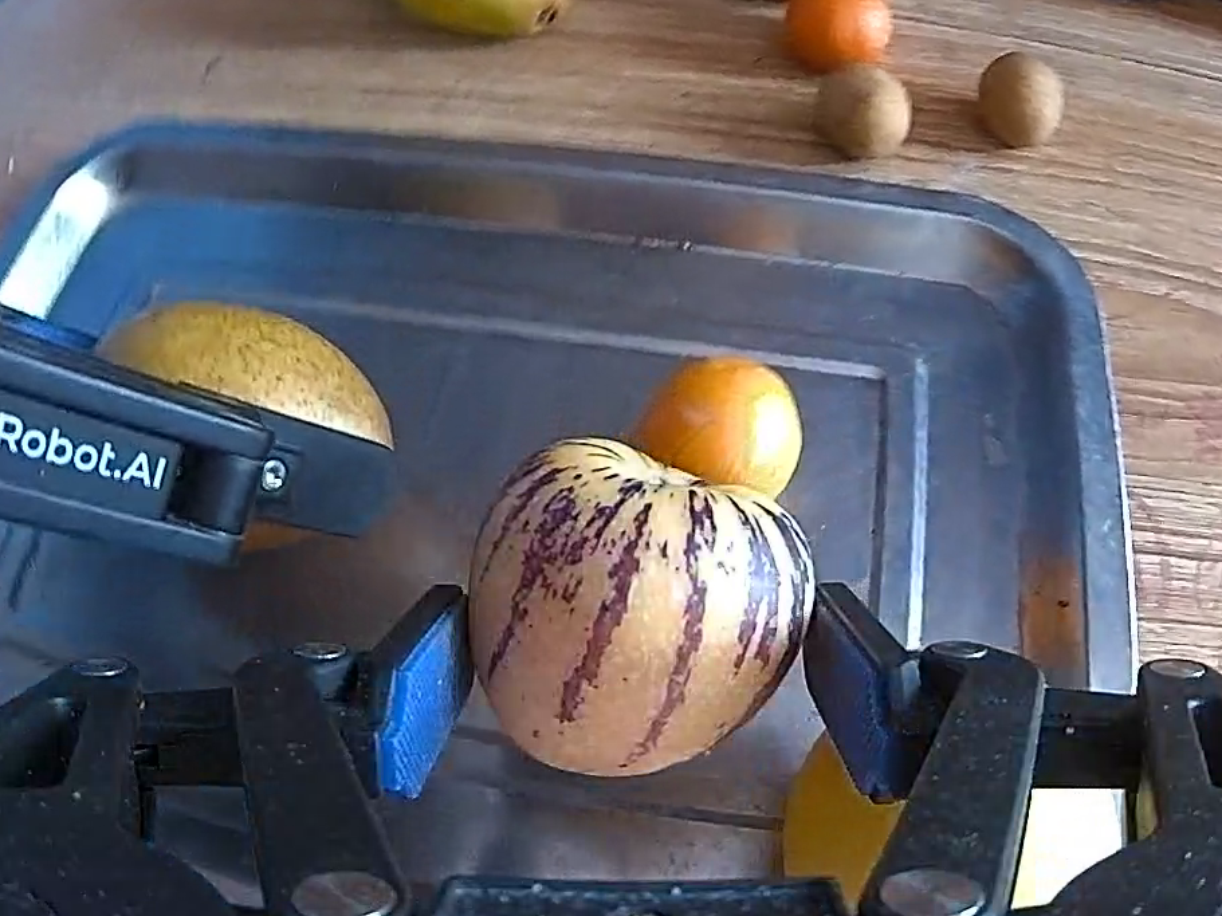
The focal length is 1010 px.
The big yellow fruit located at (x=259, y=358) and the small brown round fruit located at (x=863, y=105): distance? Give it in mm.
They're about 173 millimeters apart.
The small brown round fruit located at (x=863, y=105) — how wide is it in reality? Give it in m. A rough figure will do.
Close to 0.03 meters.
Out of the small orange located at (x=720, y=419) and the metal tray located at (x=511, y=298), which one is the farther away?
My answer is the metal tray.
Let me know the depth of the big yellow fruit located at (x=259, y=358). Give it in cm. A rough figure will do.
The depth is 18 centimeters.
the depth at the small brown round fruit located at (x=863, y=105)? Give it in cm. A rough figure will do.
Around 26 centimeters.
